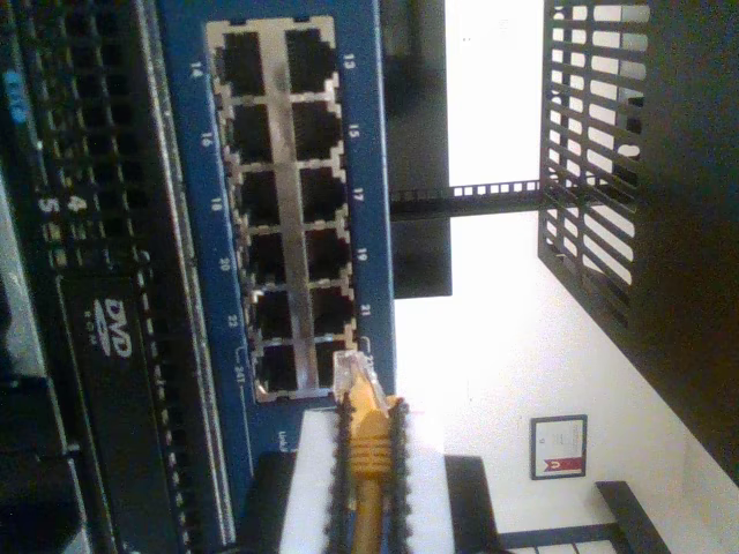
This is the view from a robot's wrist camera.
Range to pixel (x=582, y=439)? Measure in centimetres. Around 420.7 cm
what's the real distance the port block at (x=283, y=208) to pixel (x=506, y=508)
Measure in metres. Around 4.482 m
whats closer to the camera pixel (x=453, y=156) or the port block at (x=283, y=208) The port block at (x=283, y=208)
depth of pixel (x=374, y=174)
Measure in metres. Around 0.159 m
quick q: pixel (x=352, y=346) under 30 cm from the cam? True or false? True
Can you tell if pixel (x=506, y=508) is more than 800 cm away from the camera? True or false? False
